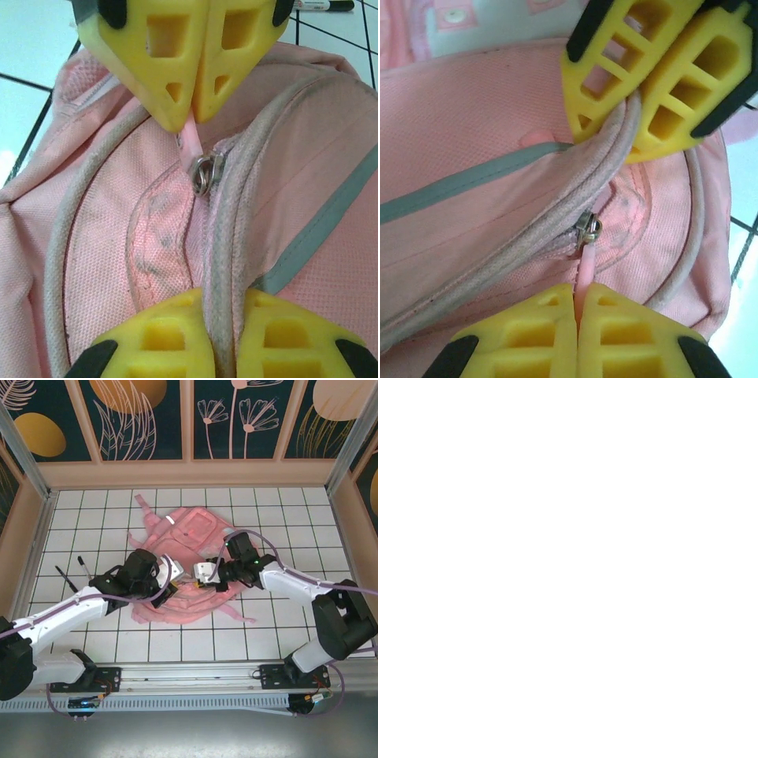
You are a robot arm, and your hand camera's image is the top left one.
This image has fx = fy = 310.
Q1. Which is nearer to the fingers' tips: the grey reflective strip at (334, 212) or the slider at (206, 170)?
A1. the slider

